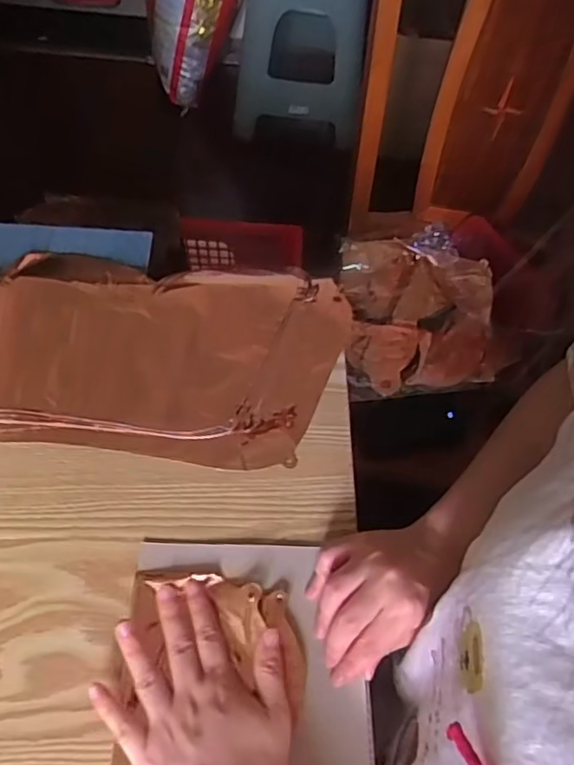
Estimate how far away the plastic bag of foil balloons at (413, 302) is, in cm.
98.8
